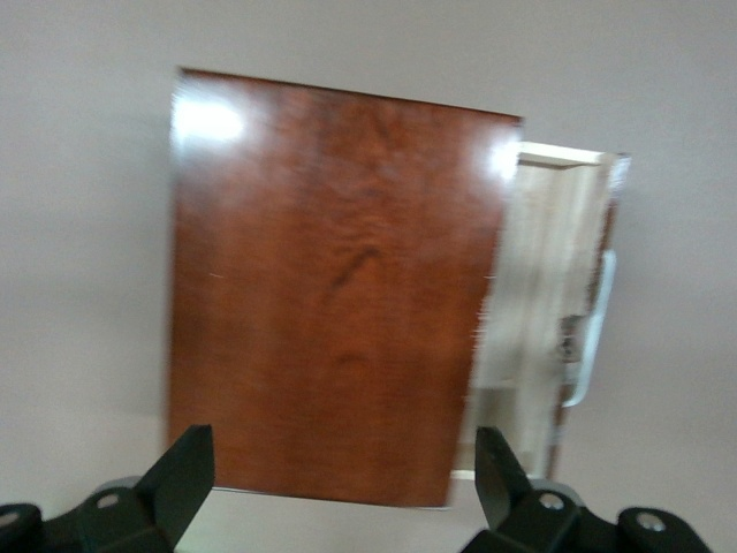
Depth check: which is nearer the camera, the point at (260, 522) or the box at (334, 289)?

The box at (334, 289).

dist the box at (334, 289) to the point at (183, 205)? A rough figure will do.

13 cm.

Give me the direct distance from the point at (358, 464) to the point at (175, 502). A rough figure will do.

29 cm.

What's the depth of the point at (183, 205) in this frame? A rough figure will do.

34 cm.

